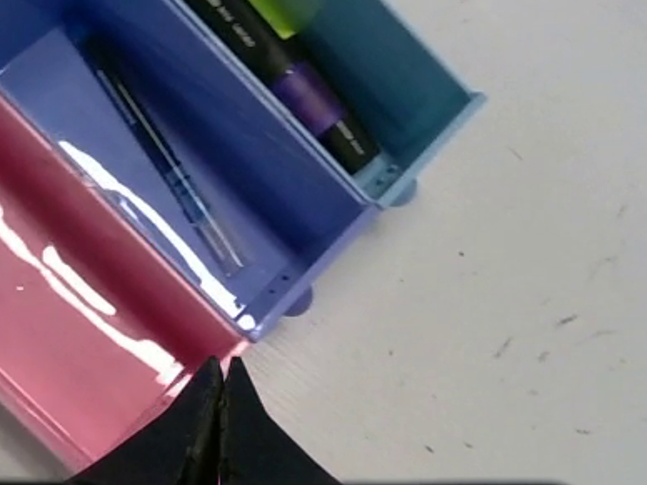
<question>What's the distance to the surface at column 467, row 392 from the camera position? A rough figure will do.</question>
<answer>13 inches.</answer>
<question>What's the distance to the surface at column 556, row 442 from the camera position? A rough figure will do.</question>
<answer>14 inches.</answer>
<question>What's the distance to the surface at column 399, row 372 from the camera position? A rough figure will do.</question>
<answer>13 inches.</answer>
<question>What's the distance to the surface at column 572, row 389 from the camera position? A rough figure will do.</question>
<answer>14 inches.</answer>
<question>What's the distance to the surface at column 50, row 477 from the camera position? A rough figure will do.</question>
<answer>10 inches.</answer>
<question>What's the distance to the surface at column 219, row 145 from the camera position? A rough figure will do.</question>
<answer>12 inches.</answer>
